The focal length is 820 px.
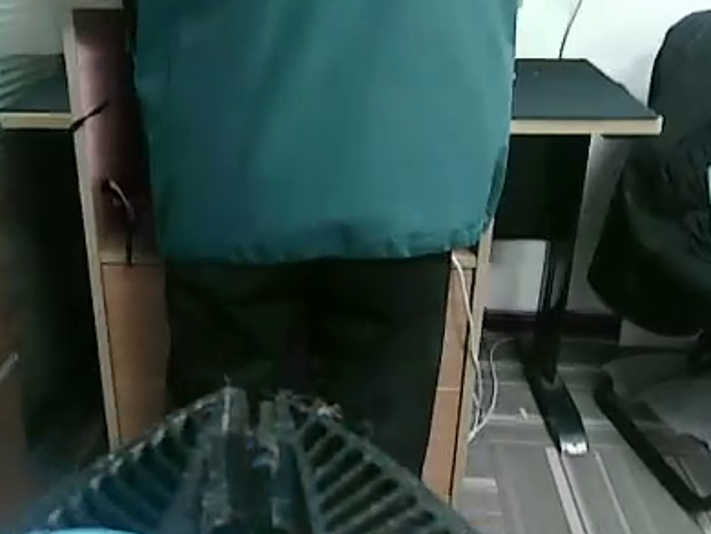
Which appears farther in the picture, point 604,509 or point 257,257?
point 604,509

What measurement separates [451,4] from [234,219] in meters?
0.288

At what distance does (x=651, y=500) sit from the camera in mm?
1655

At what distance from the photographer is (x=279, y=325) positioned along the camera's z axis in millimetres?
910

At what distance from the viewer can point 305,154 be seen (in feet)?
2.561

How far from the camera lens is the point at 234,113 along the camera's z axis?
0.779 meters

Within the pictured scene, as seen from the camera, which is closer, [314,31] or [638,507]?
[314,31]

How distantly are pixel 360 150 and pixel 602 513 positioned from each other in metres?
1.118

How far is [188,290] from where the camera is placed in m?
0.899

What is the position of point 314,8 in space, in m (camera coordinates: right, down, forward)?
(-0.037, -0.228, 0.731)

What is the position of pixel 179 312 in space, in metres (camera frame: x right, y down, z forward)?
(-0.200, 0.052, 0.923)

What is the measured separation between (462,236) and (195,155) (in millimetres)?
284

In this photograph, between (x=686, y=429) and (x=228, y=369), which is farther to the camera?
(x=686, y=429)

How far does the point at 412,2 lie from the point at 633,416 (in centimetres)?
141.0

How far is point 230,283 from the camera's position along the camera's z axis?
0.876 meters

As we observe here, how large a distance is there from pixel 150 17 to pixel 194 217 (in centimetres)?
20.0

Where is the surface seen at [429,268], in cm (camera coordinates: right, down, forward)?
(7.9, 0.2, 89.1)

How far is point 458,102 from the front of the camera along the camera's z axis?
79.9cm

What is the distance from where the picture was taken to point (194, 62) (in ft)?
2.545

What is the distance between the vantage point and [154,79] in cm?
80.4

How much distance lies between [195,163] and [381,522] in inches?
29.40
